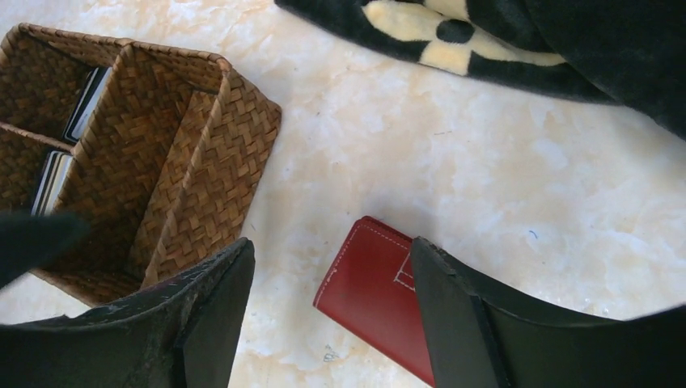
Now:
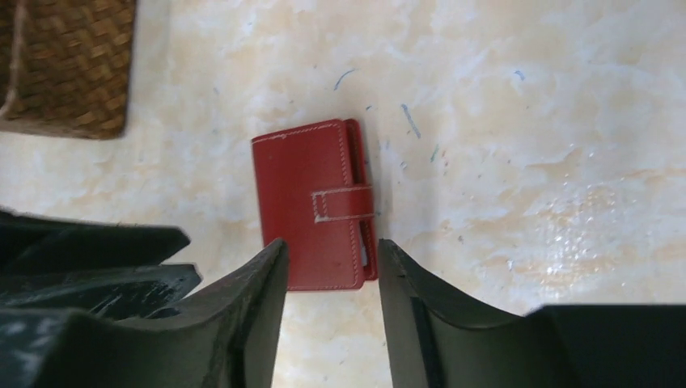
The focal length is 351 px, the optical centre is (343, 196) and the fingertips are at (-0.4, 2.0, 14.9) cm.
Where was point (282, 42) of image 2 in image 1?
[319, 189]
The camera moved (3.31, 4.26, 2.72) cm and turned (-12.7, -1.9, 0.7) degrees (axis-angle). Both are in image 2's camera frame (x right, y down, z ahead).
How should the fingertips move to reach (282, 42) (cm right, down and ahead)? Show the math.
Match in image 1: (319, 189)
Lens distortion: small
With the camera's turn undone = (319, 189) rotated by (12.7, 1.9, -0.7) degrees = (330, 110)
Parallax in y = 110 - 42 = 68 px
Pixels from centre = 110 - 196 = -86 px
Depth = (focal length * move down - pixels from centre * move ahead) / parallax = (351 * 4.26 - (-86) * 2.72) / 68 = (1495.26 - (-233.92)) / 68 = 1729.18 / 68 = 25.4 cm
Right of the camera = (x - centre x) * depth / focal length = (282 - 343) * 25.4 / 351 = -4.4 cm
Down from the camera = (y - centre y) * depth / focal length = (42 - 196) * 25.4 / 351 = -11.1 cm
Offset = (right, down, depth) - fingertips = (-4.4, -11.1, 25.4) - (-0.4, 2.0, 14.9) = (-4.0, -13.1, 10.5) cm
Would closing now pinch that exact spot? no
